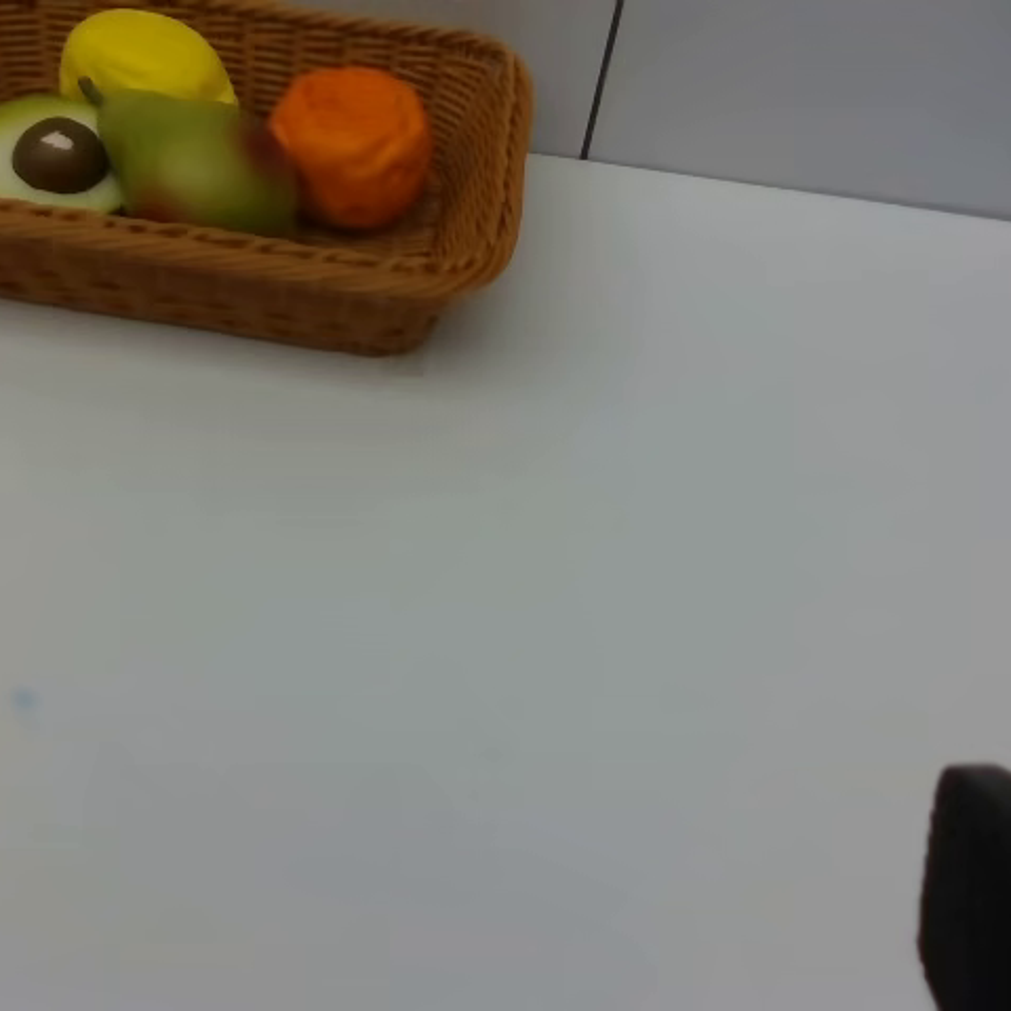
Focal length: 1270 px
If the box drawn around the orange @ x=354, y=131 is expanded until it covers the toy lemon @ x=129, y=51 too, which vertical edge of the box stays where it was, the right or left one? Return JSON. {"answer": "right"}
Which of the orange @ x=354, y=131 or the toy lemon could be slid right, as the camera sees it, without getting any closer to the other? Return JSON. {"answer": "the orange"}
